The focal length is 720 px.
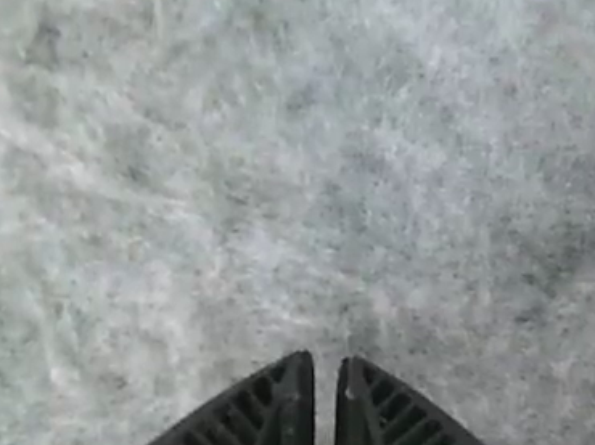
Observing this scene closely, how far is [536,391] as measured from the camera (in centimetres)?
12.9

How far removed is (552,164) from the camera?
0.132 meters

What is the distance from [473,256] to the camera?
130mm

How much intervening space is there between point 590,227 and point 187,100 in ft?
0.251

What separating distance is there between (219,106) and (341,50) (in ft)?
0.078

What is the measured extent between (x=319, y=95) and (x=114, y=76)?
0.115 feet

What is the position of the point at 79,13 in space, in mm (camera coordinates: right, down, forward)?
(-37, -36, 130)

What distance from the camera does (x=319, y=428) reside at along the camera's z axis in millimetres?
128

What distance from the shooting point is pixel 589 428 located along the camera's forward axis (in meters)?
0.129

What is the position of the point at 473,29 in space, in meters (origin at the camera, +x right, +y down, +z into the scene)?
(0.032, -0.035, 0.132)

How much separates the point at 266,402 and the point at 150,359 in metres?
0.024

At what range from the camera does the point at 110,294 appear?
0.421 feet

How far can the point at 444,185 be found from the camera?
0.131m

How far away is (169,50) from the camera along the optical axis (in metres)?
0.130

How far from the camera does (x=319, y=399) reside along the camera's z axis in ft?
0.422

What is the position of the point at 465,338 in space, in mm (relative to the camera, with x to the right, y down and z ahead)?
(31, 21, 129)

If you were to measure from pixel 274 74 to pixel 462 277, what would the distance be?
0.049 meters

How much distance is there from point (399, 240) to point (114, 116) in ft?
0.177
